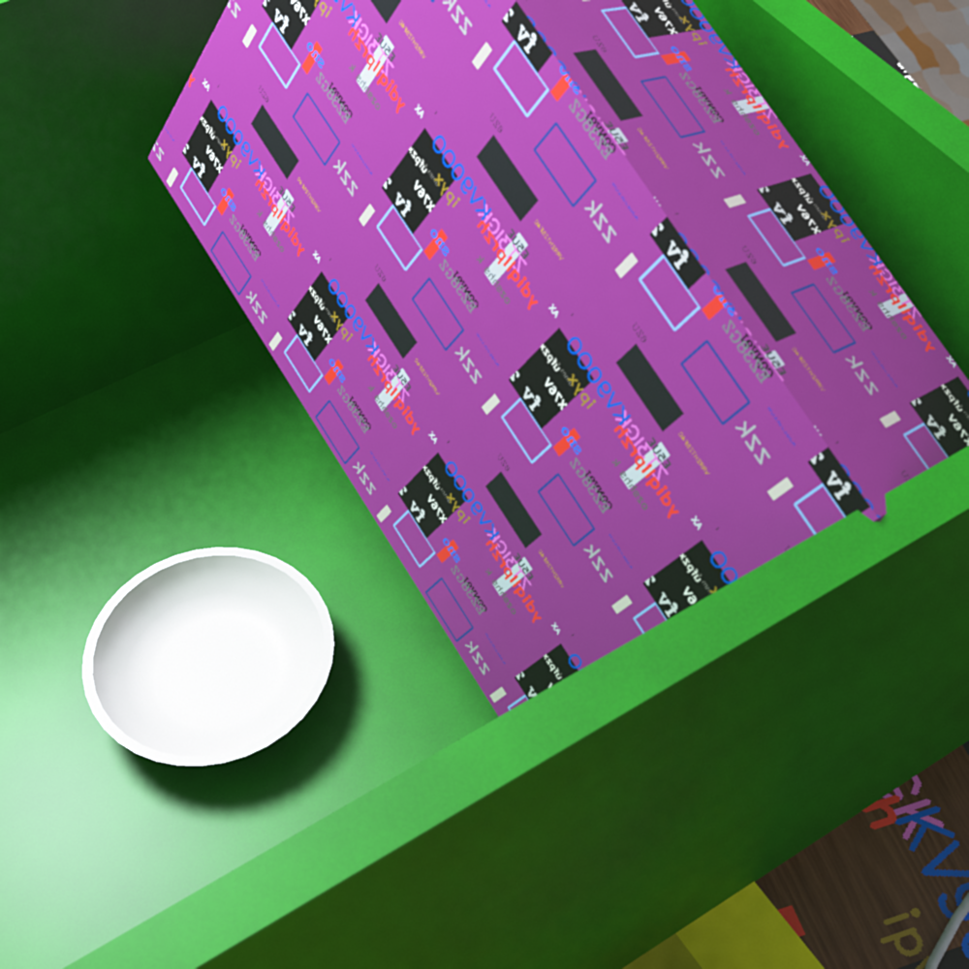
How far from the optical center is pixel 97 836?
44.7 cm

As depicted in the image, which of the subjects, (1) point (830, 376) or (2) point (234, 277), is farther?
(2) point (234, 277)

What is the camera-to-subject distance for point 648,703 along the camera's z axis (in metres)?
0.287

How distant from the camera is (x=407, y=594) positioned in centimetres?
49.7

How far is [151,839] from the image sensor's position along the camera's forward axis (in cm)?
44.6

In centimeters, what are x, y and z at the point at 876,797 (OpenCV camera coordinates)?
(12.1, 9.6, 44.8)

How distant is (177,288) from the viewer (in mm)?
542

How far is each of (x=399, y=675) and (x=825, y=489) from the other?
20.3 cm

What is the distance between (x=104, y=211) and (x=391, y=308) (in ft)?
0.509

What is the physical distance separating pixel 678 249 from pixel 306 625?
0.211 metres

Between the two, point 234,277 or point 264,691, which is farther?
point 264,691

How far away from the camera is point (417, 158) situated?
37.0 cm

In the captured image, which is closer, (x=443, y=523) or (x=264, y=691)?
(x=443, y=523)

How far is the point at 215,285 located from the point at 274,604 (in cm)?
13.6

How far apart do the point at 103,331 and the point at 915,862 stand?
335mm

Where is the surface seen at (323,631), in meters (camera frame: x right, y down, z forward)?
(-0.052, 0.047, 0.469)

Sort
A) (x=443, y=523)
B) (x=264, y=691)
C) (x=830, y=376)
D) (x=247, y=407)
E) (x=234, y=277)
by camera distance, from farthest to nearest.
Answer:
(x=247, y=407) → (x=264, y=691) → (x=234, y=277) → (x=443, y=523) → (x=830, y=376)

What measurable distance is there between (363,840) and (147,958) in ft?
0.141

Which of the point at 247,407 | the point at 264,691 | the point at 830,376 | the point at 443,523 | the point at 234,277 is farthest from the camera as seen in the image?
the point at 247,407

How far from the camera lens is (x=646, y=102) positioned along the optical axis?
33.9 centimetres

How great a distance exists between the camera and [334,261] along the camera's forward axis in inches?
15.92

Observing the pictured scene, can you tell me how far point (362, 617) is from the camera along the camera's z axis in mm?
492

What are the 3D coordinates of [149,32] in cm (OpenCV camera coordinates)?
(-10.6, -14.3, 45.9)
